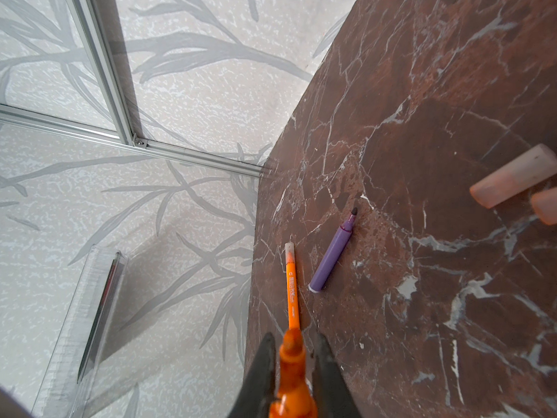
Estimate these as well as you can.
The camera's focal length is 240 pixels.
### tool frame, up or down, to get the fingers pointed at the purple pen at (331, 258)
down

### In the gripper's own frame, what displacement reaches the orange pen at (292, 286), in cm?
0.6cm right, 18.8cm down, 22.3cm forward

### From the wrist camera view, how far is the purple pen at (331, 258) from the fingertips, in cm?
19.4cm

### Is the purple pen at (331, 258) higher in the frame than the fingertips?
yes

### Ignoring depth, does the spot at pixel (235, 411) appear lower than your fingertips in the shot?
yes

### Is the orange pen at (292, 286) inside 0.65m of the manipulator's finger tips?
yes

